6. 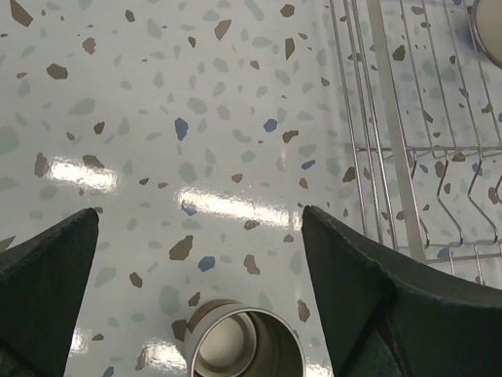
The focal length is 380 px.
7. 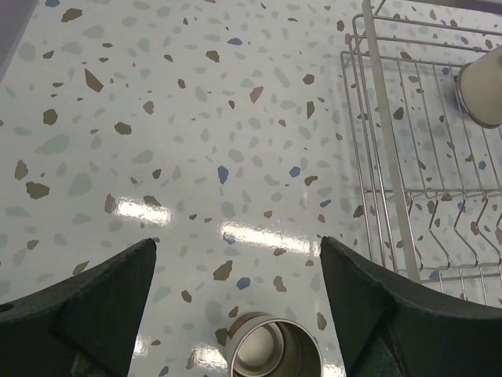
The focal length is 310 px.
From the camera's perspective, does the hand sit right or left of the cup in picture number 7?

Left.

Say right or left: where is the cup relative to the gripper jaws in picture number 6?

Right.

